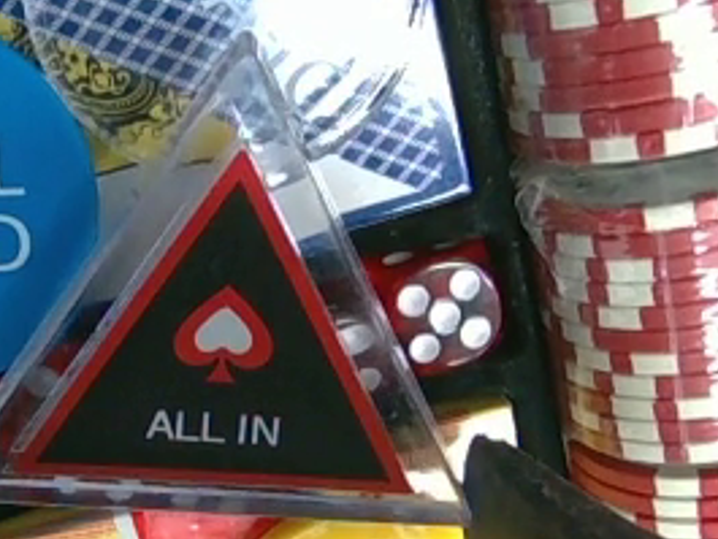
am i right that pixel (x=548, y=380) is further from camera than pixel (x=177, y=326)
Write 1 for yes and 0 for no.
1

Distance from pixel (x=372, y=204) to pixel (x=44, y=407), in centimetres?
5.2

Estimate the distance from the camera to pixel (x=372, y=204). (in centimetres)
14.7

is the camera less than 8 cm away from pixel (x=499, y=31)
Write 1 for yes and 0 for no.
0

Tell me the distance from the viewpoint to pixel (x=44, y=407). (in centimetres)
12.5

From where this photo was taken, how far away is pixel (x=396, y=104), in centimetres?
14.4

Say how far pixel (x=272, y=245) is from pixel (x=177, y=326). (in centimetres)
1.5

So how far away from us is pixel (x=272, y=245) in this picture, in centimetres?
12.5

